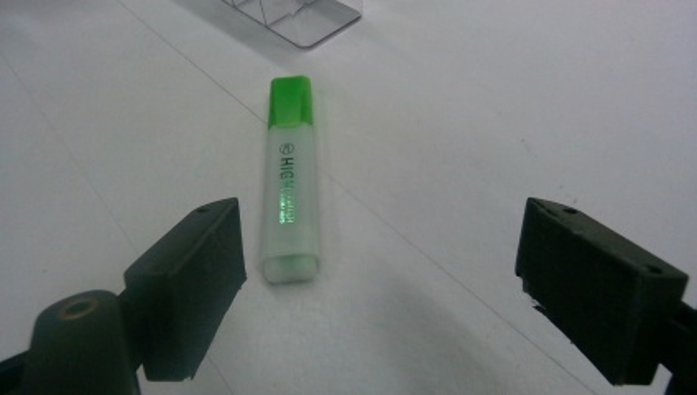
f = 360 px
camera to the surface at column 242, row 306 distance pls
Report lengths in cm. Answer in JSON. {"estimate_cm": 15.0}
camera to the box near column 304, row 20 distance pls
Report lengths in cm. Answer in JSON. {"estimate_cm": 26.3}
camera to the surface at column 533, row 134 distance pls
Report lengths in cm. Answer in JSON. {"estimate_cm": 19.4}
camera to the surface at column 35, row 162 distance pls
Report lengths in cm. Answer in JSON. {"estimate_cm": 20.1}
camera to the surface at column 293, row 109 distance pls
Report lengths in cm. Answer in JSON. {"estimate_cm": 19.3}
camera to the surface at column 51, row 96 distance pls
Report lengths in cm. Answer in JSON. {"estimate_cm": 23.2}
